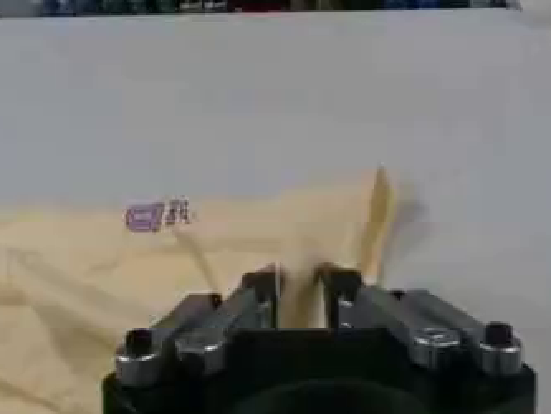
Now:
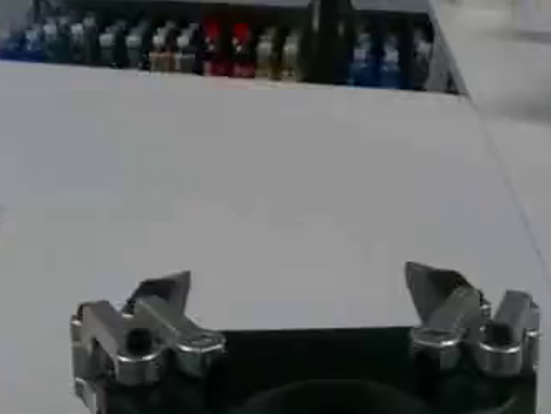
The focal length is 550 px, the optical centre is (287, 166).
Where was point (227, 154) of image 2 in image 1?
[273, 86]
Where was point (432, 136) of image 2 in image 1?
[485, 52]
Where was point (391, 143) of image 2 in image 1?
[442, 62]
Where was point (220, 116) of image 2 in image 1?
[262, 50]
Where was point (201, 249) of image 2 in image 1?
[257, 178]
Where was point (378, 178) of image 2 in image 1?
[432, 97]
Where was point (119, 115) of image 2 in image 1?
[161, 58]
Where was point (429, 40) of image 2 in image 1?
out of view
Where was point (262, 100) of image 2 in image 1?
[303, 31]
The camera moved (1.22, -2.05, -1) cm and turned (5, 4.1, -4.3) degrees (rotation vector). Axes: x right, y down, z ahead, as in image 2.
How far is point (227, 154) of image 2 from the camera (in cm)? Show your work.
Match in image 1: (273, 86)
Lens distortion: small
Without the rotation = (273, 86) rotated by (-5, -4.1, 4.3) degrees = (238, 132)
Parallax in y = 132 − 154 = -22 px
Pixels from centre = 132 − 166 = -34 px
Depth = (focal length × move down − pixels from centre × move ahead) / parallax = (550 × (-2.05) − (-34) × (-1)) / (-22) = (-1127.5 − 34) / (-22) = -1161.5 / (-22) = 52.8 cm
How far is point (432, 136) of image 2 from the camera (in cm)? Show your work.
Match in image 1: (485, 52)
Lens distortion: small
Without the rotation = (485, 52) rotated by (-5, -4.1, 4.3) degrees = (445, 116)
Parallax in y = 116 − 136 = -20 px
Pixels from centre = 116 − 166 = -50 px
Depth = (focal length × move down − pixels from centre × move ahead) / parallax = (550 × (-2.05) − (-50) × (-1)) / (-20) = (-1127.5 − 50) / (-20) = -1177.5 / (-20) = 58.9 cm
